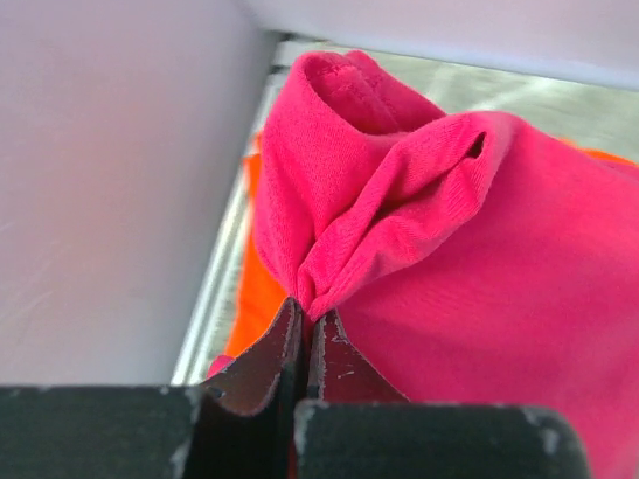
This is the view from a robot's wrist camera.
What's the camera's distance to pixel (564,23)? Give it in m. 0.244 meters.
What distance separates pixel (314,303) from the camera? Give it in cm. 12.5 centimeters.
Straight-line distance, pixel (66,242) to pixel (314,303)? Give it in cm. 21.2 centimeters.
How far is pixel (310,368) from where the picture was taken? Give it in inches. 3.7 inches.
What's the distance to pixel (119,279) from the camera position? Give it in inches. 12.6 inches.
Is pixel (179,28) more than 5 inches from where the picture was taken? Yes.
